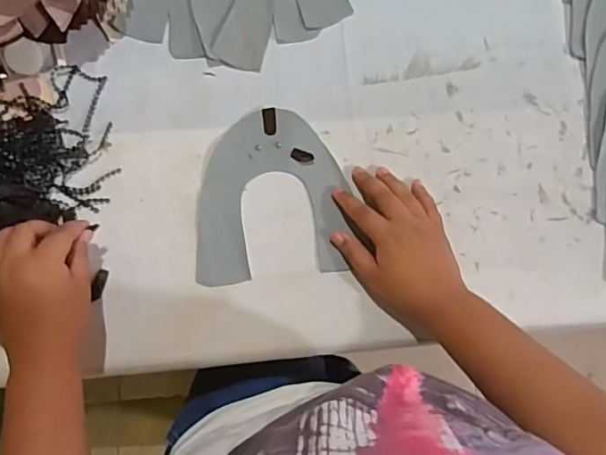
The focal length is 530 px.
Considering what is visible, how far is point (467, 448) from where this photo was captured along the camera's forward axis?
27.3cm

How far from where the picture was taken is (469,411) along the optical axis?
344mm

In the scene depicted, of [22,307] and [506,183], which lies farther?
[506,183]

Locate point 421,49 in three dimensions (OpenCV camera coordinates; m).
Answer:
(0.120, -0.181, 0.545)

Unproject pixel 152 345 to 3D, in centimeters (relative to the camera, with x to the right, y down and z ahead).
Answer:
(-13.3, 10.5, 46.1)

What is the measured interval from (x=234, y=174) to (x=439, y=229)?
0.647ft

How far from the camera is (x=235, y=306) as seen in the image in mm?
475

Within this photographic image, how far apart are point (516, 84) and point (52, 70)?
0.469 m

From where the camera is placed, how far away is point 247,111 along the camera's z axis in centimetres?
52.1

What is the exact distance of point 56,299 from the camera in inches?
14.99

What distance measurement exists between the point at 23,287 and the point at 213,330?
16.4 centimetres

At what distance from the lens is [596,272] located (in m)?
0.514

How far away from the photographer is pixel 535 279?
1.660ft

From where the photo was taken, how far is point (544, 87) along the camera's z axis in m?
0.552

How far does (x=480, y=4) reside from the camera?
1.835 ft

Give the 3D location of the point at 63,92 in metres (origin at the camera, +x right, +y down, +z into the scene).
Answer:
(-0.237, -0.134, 0.510)

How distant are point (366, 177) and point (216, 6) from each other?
0.235m

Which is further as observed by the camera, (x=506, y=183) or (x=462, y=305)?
(x=506, y=183)

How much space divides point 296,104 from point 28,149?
0.854 feet

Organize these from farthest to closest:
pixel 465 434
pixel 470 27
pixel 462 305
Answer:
pixel 470 27 → pixel 462 305 → pixel 465 434

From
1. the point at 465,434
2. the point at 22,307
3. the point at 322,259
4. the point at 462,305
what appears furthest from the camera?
the point at 322,259

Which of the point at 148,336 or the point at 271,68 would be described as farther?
the point at 271,68

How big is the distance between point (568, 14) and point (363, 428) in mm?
498
